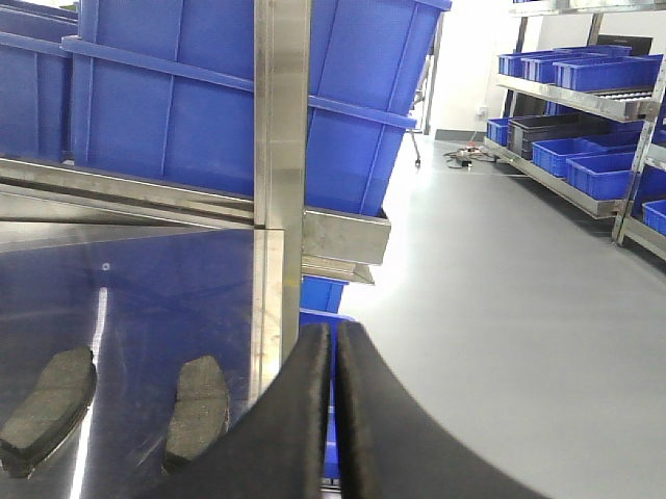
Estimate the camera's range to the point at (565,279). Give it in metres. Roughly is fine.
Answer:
~2.5 meters
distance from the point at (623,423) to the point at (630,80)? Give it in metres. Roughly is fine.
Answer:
~2.3 meters
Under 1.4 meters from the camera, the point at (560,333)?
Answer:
no
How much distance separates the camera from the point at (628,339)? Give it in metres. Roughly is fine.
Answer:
~2.0 meters
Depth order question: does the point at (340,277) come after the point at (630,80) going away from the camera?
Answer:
no
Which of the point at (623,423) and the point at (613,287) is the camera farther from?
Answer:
the point at (613,287)
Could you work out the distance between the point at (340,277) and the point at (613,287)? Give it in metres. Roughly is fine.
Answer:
~2.1 meters
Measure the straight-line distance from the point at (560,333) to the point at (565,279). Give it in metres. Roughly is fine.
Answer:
~0.5 meters
